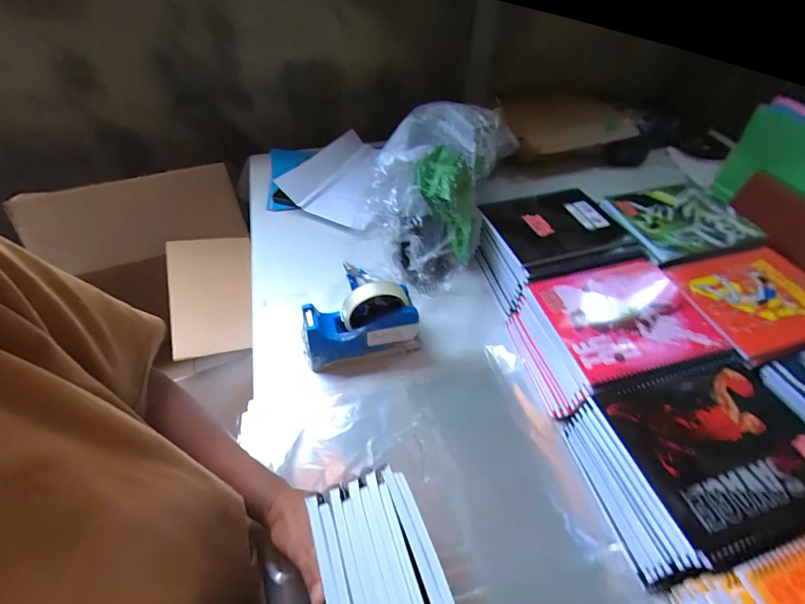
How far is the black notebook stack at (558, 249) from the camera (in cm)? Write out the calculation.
Edge pixels: (496, 301), (639, 242)
Physical size ≈ 25.6 cm
Apparent size = √((639 - 496)² + (301 - 242)²) = 155 px
Focal length ≈ 370 px
Depth = focal length × physical size / apparent size = 370 × 25.6 / 155 = 61.1 cm
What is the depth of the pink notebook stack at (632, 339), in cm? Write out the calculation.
Edge pixels: (522, 363), (685, 297)
Physical size ≈ 23.8 cm
Apparent size = √((685 - 522)² + (363 - 297)²) = 176 px
Depth = focal length × physical size / apparent size = 370 × 23.8 / 176 = 50.0 cm
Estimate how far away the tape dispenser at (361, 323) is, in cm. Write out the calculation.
Edge pixels: (302, 315), (419, 316)
Physical size ≈ 15.8 cm
Apparent size = √((419 - 302)² + (316 - 315)²) = 117 px
Depth = focal length × physical size / apparent size = 370 × 15.8 / 117 = 50.0 cm
